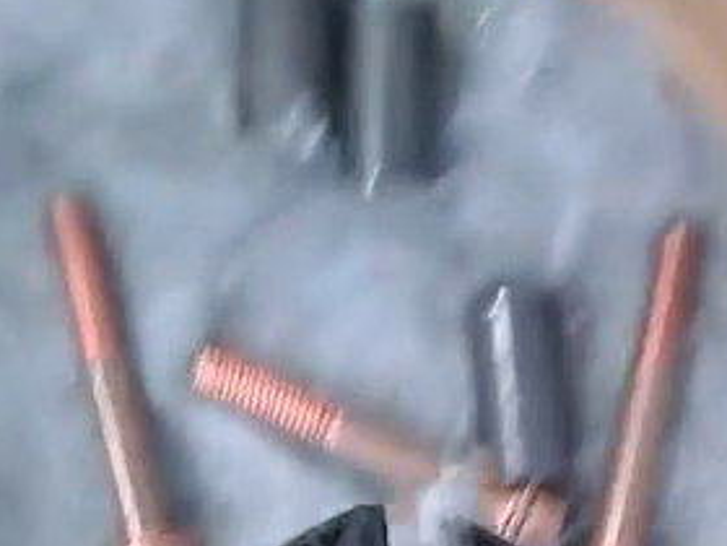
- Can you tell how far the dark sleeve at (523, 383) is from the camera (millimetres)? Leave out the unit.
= 226
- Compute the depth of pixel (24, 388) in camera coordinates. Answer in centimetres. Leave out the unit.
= 24.4
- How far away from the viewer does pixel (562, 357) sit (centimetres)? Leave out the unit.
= 23.0
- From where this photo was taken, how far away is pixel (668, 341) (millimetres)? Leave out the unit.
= 222
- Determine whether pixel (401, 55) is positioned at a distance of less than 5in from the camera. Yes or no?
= No
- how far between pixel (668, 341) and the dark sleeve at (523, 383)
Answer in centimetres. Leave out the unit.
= 3.0
